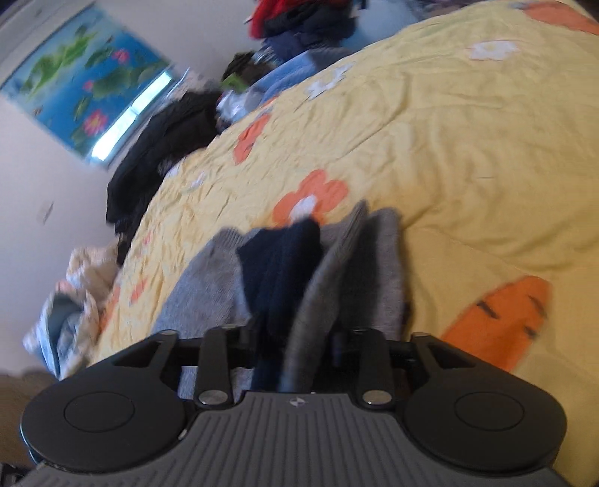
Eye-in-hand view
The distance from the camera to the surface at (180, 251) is 450mm.
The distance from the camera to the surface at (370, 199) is 209mm.
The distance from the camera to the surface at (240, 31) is 2028mm.
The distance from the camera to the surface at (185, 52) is 2145mm.
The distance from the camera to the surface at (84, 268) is 806mm.
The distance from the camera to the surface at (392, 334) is 129mm.
